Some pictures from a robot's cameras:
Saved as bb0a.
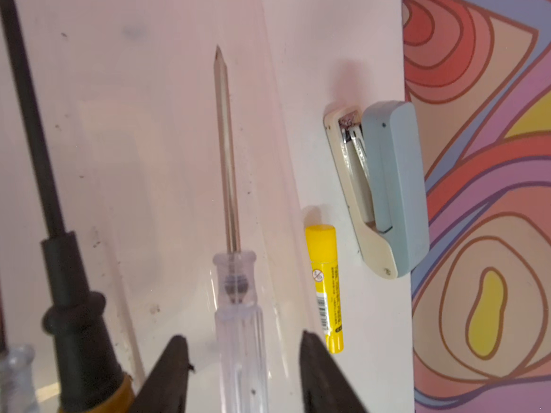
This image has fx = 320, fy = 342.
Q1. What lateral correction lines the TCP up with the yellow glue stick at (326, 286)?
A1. With respect to the gripper tips, the lateral displacement of the yellow glue stick at (326, 286) is 2.9 inches right.

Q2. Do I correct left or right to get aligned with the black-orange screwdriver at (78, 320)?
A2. To reach the black-orange screwdriver at (78, 320), the hand has to go left.

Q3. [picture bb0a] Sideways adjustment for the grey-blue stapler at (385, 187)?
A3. The lateral shift required before the jaws line up with the grey-blue stapler at (385, 187) is 4.9 inches right.

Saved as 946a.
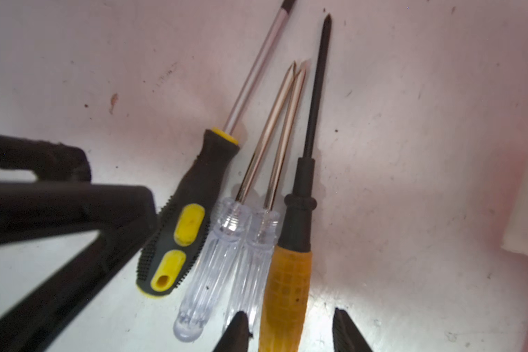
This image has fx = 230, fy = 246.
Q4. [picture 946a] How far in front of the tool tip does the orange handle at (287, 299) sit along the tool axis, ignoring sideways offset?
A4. For the fingertips to be even with the orange handle at (287, 299), the arm must advance 0.5 inches.

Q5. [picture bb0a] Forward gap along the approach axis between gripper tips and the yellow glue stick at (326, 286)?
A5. Moving straight along its axis, the tool tip reaches the level of the yellow glue stick at (326, 286) after 5.2 inches.

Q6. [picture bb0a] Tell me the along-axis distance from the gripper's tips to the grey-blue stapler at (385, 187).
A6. Along the tool axis, the grey-blue stapler at (385, 187) sits beyond the tool tip by 6.6 inches.

